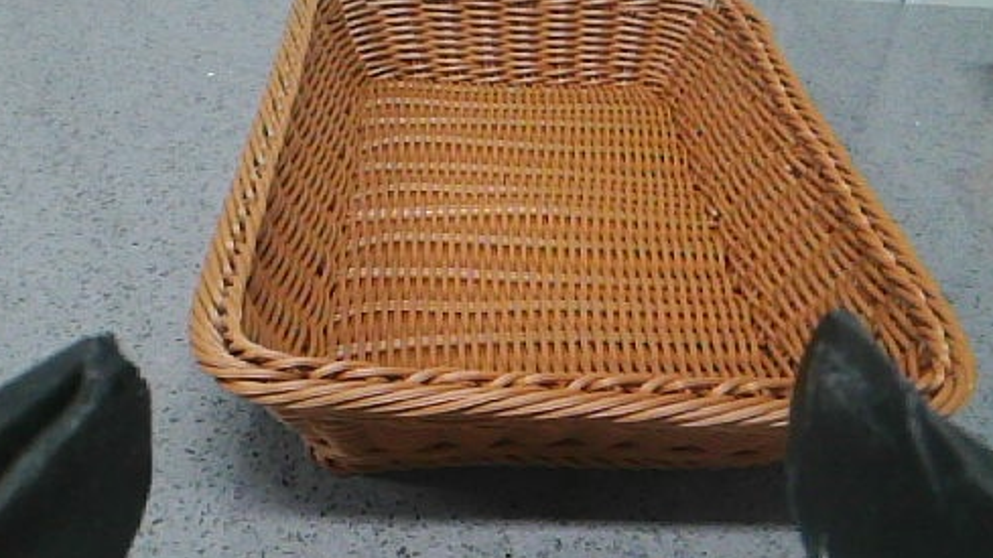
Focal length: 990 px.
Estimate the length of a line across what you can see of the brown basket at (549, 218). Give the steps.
Actual size: about 24.3 cm
Opposite edges: (222, 218), (888, 218)
Apparent size = 888 - 222 = 666 px
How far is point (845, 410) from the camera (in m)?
0.093
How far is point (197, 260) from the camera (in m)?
0.427
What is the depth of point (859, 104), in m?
0.606
